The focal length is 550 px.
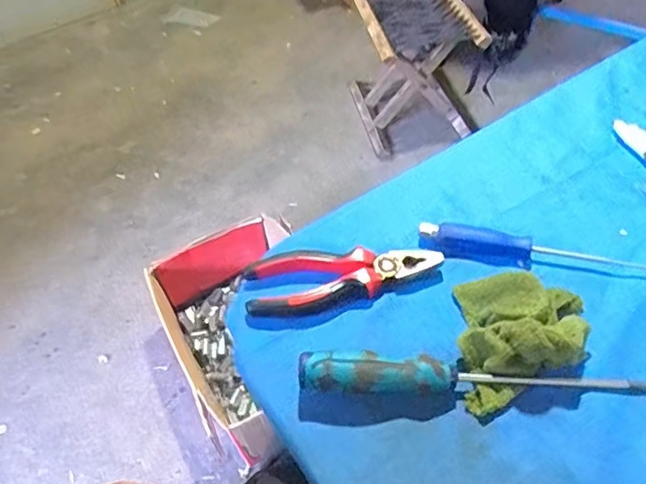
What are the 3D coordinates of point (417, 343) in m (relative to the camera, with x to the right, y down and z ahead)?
(0.073, 0.078, 0.423)

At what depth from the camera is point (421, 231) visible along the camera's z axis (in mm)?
467

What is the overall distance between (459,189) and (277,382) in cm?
24.9

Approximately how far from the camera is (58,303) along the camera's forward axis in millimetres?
1252

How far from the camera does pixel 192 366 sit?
1104 mm

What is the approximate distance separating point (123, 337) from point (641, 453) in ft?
3.376

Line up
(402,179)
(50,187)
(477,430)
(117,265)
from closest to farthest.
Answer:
(477,430) < (402,179) < (117,265) < (50,187)

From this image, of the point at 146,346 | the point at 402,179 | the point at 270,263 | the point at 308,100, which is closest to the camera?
the point at 270,263

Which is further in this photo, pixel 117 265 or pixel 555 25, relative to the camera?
pixel 555 25

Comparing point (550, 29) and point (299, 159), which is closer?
point (299, 159)

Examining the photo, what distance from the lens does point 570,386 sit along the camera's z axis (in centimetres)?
38.4

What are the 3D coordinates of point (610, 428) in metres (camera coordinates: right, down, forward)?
(0.191, 0.124, 0.367)

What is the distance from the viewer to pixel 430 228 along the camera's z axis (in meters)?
0.465

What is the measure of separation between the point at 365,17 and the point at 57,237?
0.940 meters

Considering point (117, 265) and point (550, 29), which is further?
point (550, 29)

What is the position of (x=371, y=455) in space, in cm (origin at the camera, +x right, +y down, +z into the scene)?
(3.2, 14.2, 36.5)

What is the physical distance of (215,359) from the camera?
3.539ft

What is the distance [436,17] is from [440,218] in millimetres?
1047

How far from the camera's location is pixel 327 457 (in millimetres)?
367

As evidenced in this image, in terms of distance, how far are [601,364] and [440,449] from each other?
134mm

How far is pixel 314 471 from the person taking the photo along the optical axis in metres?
0.364

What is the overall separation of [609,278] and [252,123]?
1293 millimetres

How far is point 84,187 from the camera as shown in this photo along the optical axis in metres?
1.452
